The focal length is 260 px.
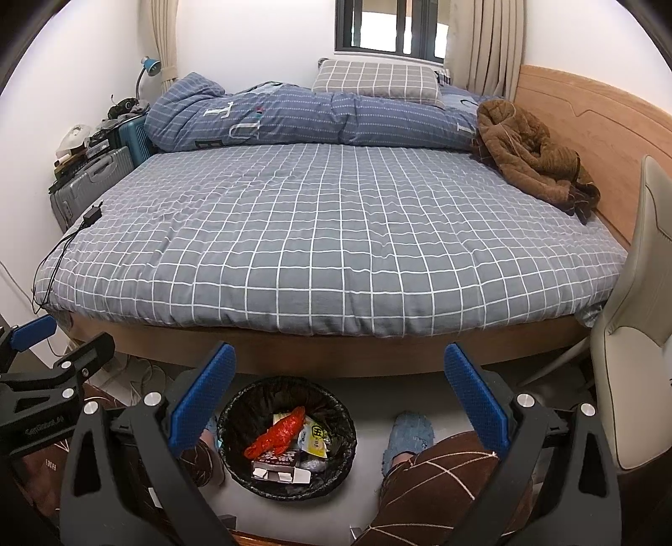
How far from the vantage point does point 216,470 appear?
1.625 feet

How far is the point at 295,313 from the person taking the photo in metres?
0.37

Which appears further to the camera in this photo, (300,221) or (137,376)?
(137,376)

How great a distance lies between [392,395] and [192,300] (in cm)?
64.5

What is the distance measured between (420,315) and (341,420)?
27.6 centimetres

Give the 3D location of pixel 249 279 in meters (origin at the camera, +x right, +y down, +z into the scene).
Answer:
(-0.144, 0.010, 0.383)

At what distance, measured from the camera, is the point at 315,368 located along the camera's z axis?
0.51 m

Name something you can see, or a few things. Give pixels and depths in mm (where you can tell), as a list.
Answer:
- chair [639,303]
- yellow-white sachet [317,437]: 569 mm
- black liner [240,403]: 493 mm
- crumpled red wrapper [277,433]: 514 mm
- grey checked cover [336,235]: 464 mm
- folded blue duvet [294,118]: 897 mm

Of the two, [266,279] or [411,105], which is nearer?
[266,279]

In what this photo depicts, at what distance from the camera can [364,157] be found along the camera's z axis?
88.2cm

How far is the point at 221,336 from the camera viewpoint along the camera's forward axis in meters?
0.43

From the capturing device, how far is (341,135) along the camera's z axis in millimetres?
961

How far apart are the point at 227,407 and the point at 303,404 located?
0.19 metres

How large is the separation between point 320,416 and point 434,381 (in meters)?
0.41

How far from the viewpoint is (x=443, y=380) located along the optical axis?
30.11 inches

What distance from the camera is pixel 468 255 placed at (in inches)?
17.25

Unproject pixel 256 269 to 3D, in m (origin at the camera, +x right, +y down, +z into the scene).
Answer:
(-0.135, -0.007, 0.395)

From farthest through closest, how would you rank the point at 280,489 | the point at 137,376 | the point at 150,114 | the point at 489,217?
1. the point at 150,114
2. the point at 137,376
3. the point at 489,217
4. the point at 280,489
